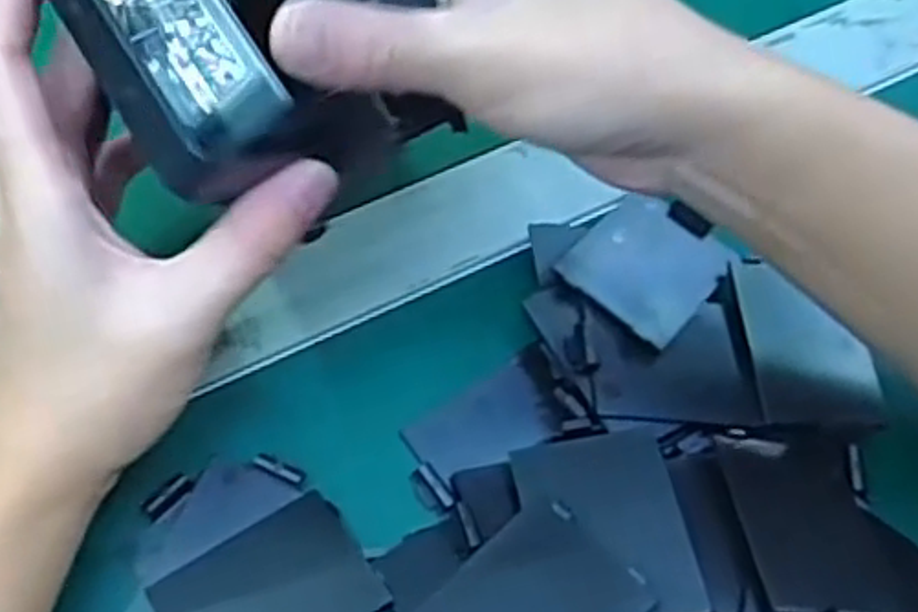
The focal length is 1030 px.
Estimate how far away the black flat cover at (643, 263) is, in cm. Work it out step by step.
Endpoints: (591, 225), (702, 307)
Physical size: about 4.8 cm
Apparent size = sqrt((702 - 591)^2 + (307 - 225)^2) = 138 px
Depth = focal length * physical size / apparent size = 1030 * 4.8 / 138 = 35.8 cm
